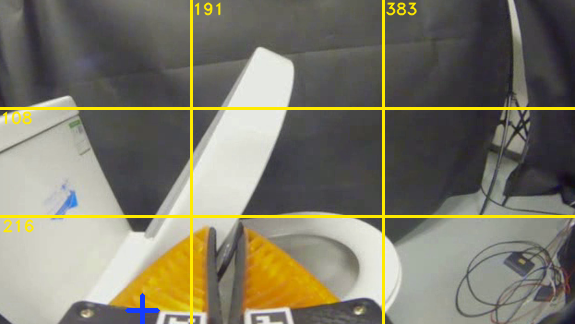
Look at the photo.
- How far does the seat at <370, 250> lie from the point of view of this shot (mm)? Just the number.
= 432
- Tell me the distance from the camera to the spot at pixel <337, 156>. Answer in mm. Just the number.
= 749
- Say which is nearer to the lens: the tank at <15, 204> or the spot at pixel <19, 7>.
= tank at <15, 204>
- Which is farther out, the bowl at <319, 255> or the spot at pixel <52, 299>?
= bowl at <319, 255>
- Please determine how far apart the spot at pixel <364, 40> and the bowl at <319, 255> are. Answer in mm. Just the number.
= 528
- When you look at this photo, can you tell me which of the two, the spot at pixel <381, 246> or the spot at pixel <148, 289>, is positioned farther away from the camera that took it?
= spot at pixel <381, 246>
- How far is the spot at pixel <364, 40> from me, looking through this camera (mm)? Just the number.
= 633
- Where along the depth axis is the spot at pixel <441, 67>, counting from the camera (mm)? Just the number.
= 686
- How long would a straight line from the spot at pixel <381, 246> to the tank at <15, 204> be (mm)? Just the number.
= 509
